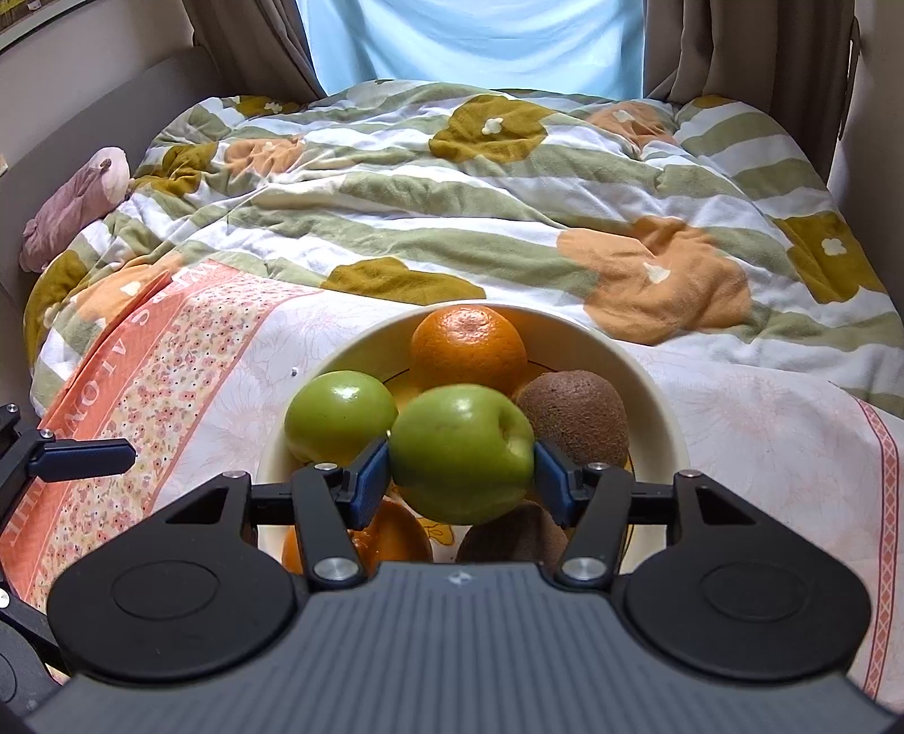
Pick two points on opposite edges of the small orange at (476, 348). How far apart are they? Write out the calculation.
Actual span ≈ 5.7 cm
Endpoints: (411, 344), (525, 352)
Apparent span = √((525 - 411)² + (352 - 344)²) = 114 px
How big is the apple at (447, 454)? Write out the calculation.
Actual span ≈ 4.2 cm
Endpoints: (389, 454), (533, 454)
Apparent span = 533 - 389 = 144 px
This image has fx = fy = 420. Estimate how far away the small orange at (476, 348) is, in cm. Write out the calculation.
Distance = focal length · actual span / apparent span = 420 · 5.7 / 114 = 21.0 cm
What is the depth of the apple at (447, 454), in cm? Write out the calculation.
Distance = focal length · actual span / apparent span = 420 · 4.2 / 144 = 12.2 cm
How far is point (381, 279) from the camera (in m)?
0.594
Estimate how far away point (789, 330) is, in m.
0.434
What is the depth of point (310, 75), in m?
1.236
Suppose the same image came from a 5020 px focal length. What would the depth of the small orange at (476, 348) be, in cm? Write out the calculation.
Distance = focal length · actual span / apparent span = 5020 · 5.7 / 114 = 251.0 cm
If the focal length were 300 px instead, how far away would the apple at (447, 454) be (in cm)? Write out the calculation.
Distance = focal length · actual span / apparent span = 300 · 4.2 / 144 = 8.8 cm
